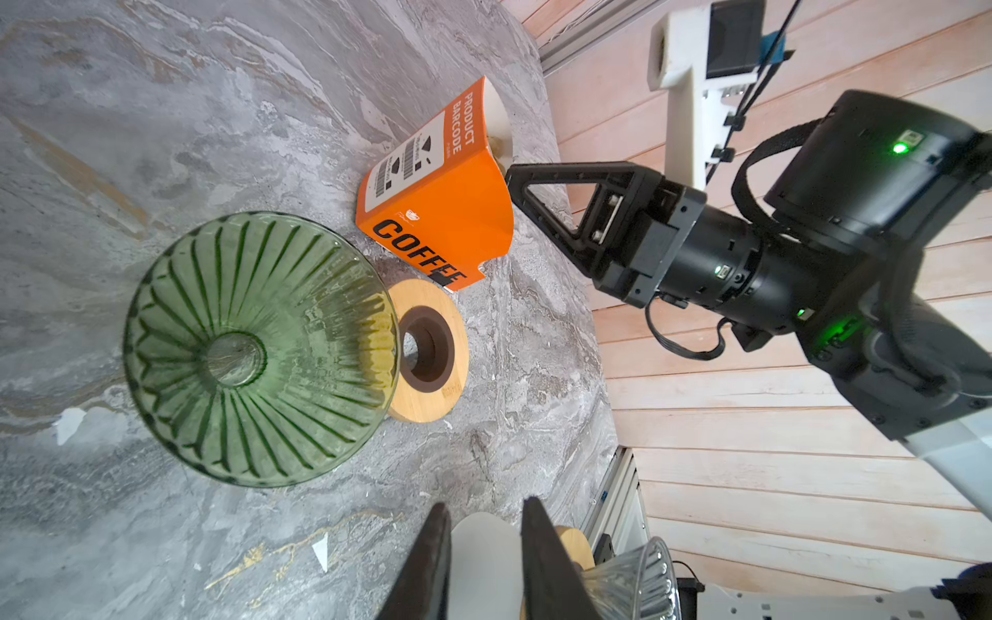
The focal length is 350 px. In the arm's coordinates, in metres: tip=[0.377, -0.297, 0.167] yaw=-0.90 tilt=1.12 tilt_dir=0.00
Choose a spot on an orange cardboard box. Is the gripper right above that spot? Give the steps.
Orange cardboard box: pixel (435, 207)
Going straight down, the gripper lands at: (251, 482)
Error right in the picture ≈ 0.055 m
Error up in the picture ≈ 0.157 m
Picture right, in the arm's axes = (cos(yaw), sin(yaw)) = (cos(-0.90), sin(-0.90)) = (0.622, -0.783)
Picture up, in the arm's axes = (-sin(yaw), cos(yaw)) = (0.783, 0.622)
Move = error right · picture right + error up · picture up = 0.055 · (0.622, -0.783) + 0.157 · (0.783, 0.622) = (0.157, 0.055) m
New position = tip + move = (0.377, -0.297) + (0.157, 0.055) = (0.534, -0.242) m
Distance to move = √(0.157² + 0.055²) = 0.166 m
Lined up (within 0.02 m)? 0.166 ≥ 0.02, so no
